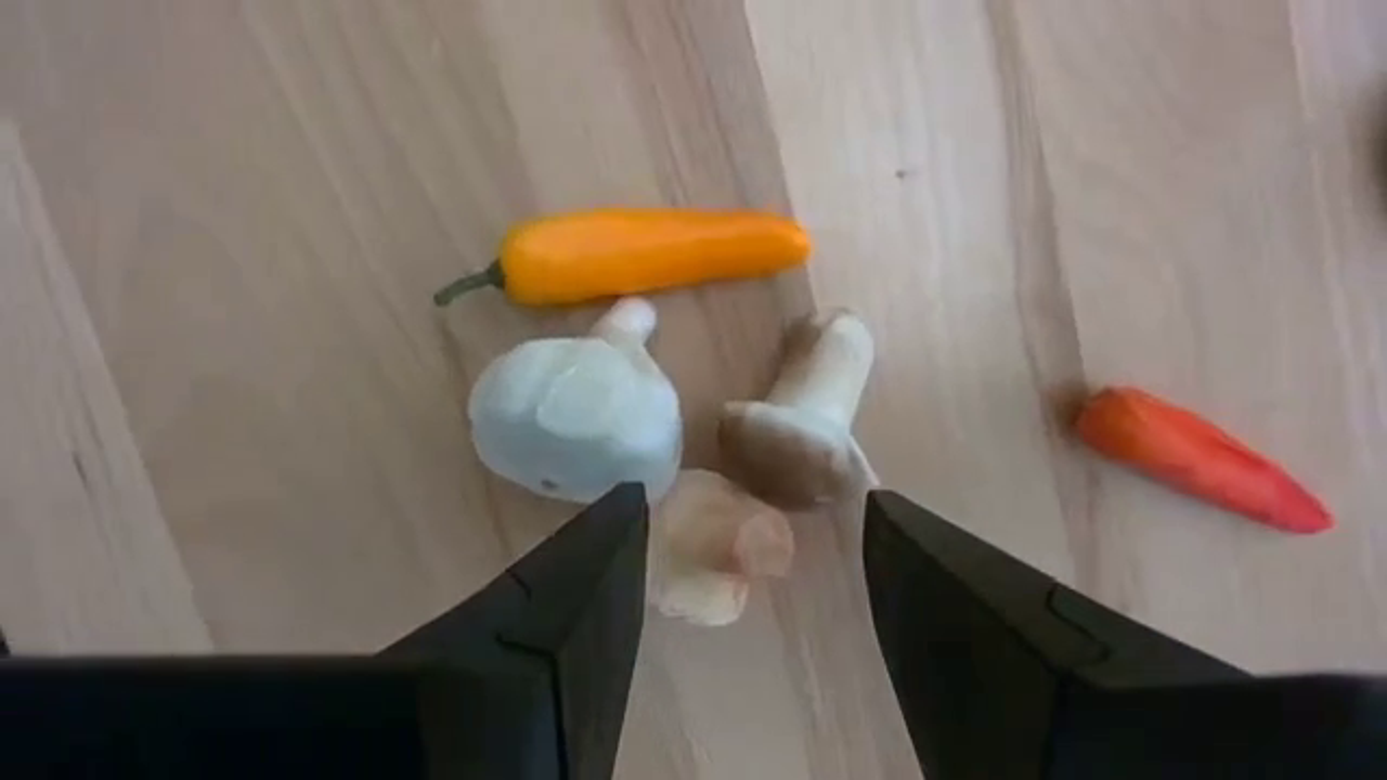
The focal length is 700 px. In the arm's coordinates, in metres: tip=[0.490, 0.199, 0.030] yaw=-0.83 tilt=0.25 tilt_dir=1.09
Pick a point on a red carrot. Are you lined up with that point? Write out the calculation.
Red carrot: at (1197, 460)
Going straight down, the gripper lands at: (766, 490)
Error right in the image ~ 0.078 m
Error up in the image ~ 0.005 m
Image right, in the arm's axes = (cos(yaw), sin(yaw)) = (cos(-0.83), sin(-0.83)) = (0.675, -0.738)
Image up, in the arm's axes = (-sin(yaw), cos(yaw)) = (0.738, 0.675)
Move = error right * image right + error up * image up = 0.078 * (0.675, -0.738) + 0.005 * (0.738, 0.675) = (0.056, -0.054) m
Target = tip + move = (0.490, 0.199) + (0.056, -0.054) = (0.546, 0.145) m
Length of the move = sqrt(0.056**2 + (-0.054)**2) = 0.078 m
Lined up (within 0.02 m)? 0.078 >= 0.02, so no
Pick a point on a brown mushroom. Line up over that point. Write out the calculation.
Brown mushroom: at (800, 412)
Going straight down, the gripper lands at: (766, 490)
Error right in the image ~ 0.005 m
Error up in the image ~ 0.014 m
Image right, in the arm's axes = (cos(yaw), sin(yaw)) = (cos(-0.83), sin(-0.83)) = (0.675, -0.738)
Image up, in the arm's axes = (-sin(yaw), cos(yaw)) = (0.738, 0.675)
Move = error right * image right + error up * image up = 0.005 * (0.675, -0.738) + 0.014 * (0.738, 0.675) = (0.014, 0.006) m
Target = tip + move = (0.490, 0.199) + (0.014, 0.006) = (0.504, 0.205) m
Length of the move = sqrt(0.014**2 + 0.006**2) = 0.015 m
Lined up to begin with (within 0.02 m)? 0.015 < 0.02, so yes
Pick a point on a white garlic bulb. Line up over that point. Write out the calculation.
White garlic bulb: at (575, 419)
Going straight down, the gripper lands at: (766, 490)
Error right in the image ~ -0.030 m
Error up in the image ~ 0.015 m
Image right, in the arm's axes = (cos(yaw), sin(yaw)) = (cos(-0.83), sin(-0.83)) = (0.675, -0.738)
Image up, in the arm's axes = (-sin(yaw), cos(yaw)) = (0.738, 0.675)
Move = error right * image right + error up * image up = -0.030 * (0.675, -0.738) + 0.015 * (0.738, 0.675) = (-0.009, 0.032) m
Target = tip + move = (0.490, 0.199) + (-0.009, 0.032) = (0.481, 0.231) m
Length of the move = sqrt((-0.009)**2 + 0.032**2) = 0.033 m
Lined up to begin with (within 0.02 m)? 0.033 >= 0.02, so no
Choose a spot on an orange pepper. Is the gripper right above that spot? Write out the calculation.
Orange pepper: at (631, 252)
Going straight down, the gripper lands at: (766, 490)
Error right in the image ~ -0.024 m
Error up in the image ~ 0.041 m
Image right, in the arm's axes = (cos(yaw), sin(yaw)) = (cos(-0.83), sin(-0.83)) = (0.675, -0.738)
Image up, in the arm's axes = (-sin(yaw), cos(yaw)) = (0.738, 0.675)
Move = error right * image right + error up * image up = -0.024 * (0.675, -0.738) + 0.041 * (0.738, 0.675) = (0.014, 0.045) m
Target = tip + move = (0.490, 0.199) + (0.014, 0.045) = (0.504, 0.244) m
Length of the move = sqrt(0.014**2 + 0.045**2) = 0.047 m
Lined up (within 0.02 m)? 0.047 >= 0.02, so no
